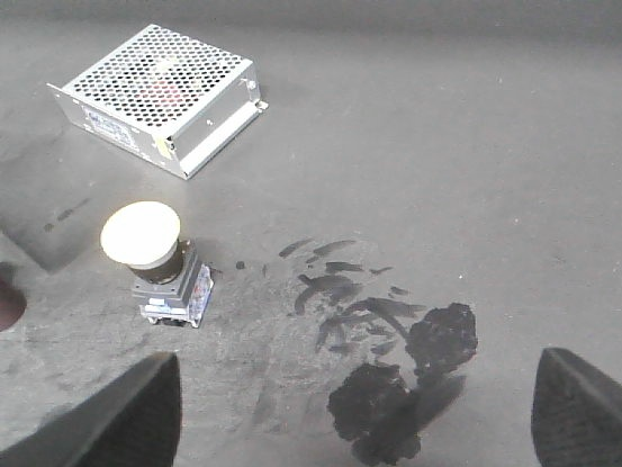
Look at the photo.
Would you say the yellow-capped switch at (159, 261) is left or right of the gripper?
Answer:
Left, I think.
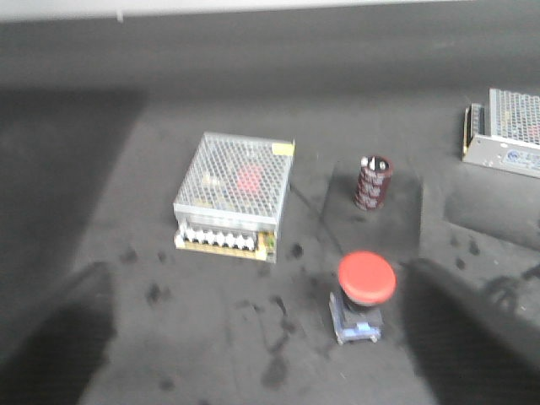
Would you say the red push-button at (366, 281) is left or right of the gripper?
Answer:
Right, I think.
